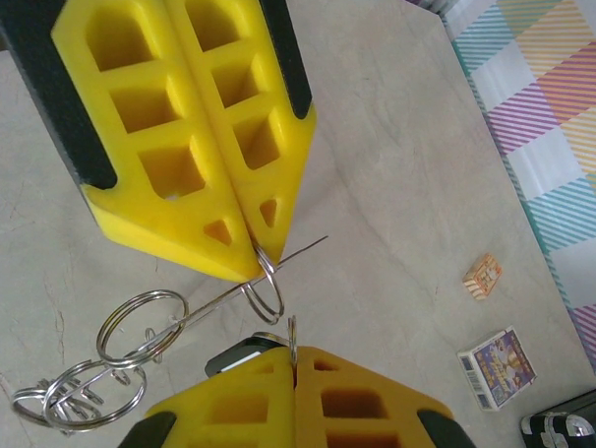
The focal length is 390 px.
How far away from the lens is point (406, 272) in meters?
0.412

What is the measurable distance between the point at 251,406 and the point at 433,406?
3.2 centimetres

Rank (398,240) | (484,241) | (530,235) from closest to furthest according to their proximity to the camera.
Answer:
(398,240) < (484,241) < (530,235)

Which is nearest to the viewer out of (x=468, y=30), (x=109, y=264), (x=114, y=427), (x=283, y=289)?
(x=114, y=427)

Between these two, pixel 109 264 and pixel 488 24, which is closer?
pixel 109 264

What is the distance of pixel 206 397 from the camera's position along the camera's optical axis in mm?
68

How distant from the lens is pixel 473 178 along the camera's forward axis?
56.0cm

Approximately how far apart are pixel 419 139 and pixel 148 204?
51.1 cm

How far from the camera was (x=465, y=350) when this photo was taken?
408 millimetres

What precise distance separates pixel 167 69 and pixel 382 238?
365 millimetres

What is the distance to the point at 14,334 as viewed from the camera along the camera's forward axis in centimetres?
22.3

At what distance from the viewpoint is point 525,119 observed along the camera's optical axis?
0.637m

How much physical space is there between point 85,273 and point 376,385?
242mm

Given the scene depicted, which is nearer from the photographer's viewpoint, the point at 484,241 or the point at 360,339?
the point at 360,339

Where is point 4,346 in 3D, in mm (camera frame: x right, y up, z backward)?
(-171, -71, -218)

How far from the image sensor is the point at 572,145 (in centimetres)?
58.0

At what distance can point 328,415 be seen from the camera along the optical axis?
0.072m

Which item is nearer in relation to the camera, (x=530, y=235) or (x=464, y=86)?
(x=530, y=235)

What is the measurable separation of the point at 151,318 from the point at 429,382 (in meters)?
0.263

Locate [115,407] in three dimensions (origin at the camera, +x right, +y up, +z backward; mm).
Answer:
(-113, -113, -234)

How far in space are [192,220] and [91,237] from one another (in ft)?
0.751

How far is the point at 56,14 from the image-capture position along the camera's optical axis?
0.196 feet

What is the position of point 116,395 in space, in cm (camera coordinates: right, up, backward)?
(-11.3, -10.7, -23.6)
